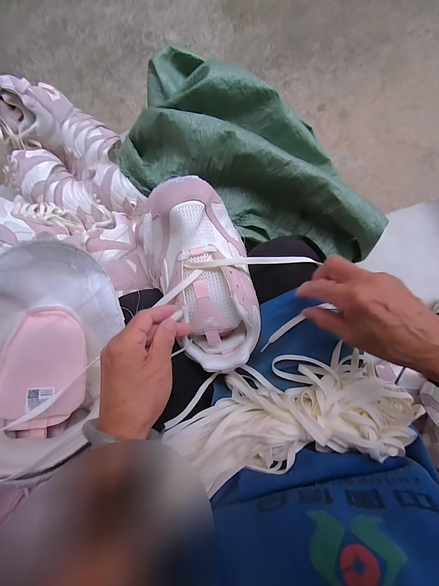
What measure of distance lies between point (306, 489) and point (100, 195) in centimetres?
72.2

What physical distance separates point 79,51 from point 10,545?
1.45m

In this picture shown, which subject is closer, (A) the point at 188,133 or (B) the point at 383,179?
(A) the point at 188,133

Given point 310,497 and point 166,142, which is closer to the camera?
point 310,497

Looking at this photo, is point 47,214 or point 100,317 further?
point 47,214

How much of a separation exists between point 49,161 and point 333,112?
0.91 meters

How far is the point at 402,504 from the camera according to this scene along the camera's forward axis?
8.34 inches

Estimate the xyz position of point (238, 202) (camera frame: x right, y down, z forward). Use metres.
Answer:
(0.049, -0.239, 0.662)

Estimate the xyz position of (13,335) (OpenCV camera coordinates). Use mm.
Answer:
(-216, 44, 262)

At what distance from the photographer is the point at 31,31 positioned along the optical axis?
3.077 feet

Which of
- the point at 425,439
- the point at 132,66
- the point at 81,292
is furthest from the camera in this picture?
the point at 132,66

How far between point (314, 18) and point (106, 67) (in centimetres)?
81.0

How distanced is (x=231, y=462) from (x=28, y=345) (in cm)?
26.4

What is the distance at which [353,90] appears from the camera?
89.0 cm

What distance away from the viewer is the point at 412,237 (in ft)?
2.56

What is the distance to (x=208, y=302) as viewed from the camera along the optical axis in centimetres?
30.2

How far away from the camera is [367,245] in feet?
2.05

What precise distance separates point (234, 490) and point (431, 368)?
0.760ft

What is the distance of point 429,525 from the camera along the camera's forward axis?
0.633ft

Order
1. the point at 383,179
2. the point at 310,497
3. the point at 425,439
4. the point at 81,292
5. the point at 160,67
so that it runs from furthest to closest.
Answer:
the point at 383,179
the point at 160,67
the point at 425,439
the point at 81,292
the point at 310,497

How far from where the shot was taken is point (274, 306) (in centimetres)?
32.2

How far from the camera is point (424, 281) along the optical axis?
29.84 inches

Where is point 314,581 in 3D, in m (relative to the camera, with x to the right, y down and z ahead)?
(0.067, 0.204, 0.178)
